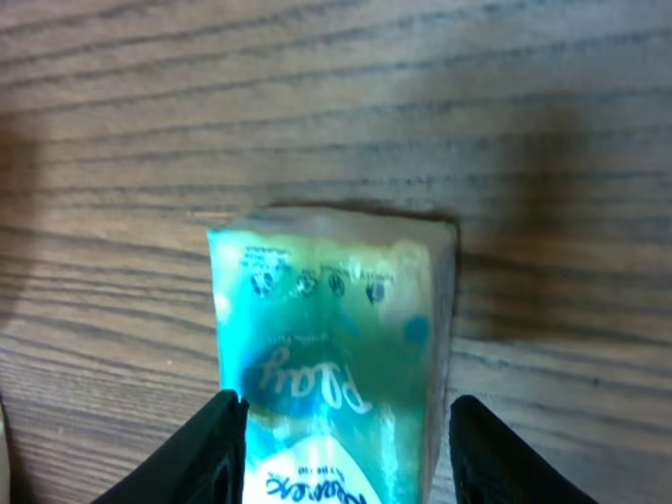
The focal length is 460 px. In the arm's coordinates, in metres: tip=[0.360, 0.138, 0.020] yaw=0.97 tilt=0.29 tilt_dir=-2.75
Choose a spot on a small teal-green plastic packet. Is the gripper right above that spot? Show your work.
Small teal-green plastic packet: pixel (333, 367)
Where the gripper would land: (358, 416)
Gap right in the image ≈ -0.004 m
Gap up in the image ≈ 0.014 m
Image right, in the arm's axes = (cos(yaw), sin(yaw)) = (cos(0.97), sin(0.97)) = (0.565, 0.825)
Image up, in the arm's axes = (-sin(yaw), cos(yaw)) = (-0.825, 0.565)
Move = gap right * image right + gap up * image up = -0.004 * (0.565, 0.825) + 0.014 * (-0.825, 0.565) = (-0.014, 0.005) m
Goal = tip + move = (0.360, 0.138) + (-0.014, 0.005) = (0.346, 0.143) m
Length of the move = sqrt((-0.014)^2 + 0.005^2) = 0.015 m
Lined up (within 0.02 m)? 0.015 < 0.02, so yes
